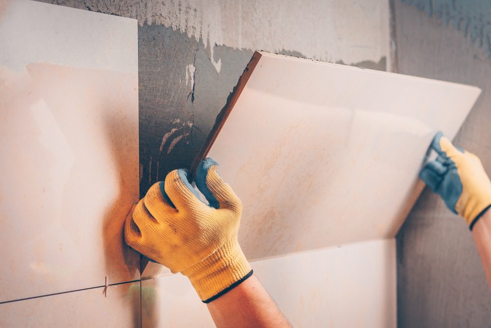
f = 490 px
In the real world, the longest dimension of the glove ribbed cuff at (219, 272) is about 7.9 centimeters.
In reality, the tile being installed at (327, 150) is 41.6 centimeters wide.
The glove ribbed cuff at (219, 272) sits 63.8 centimeters from the camera.
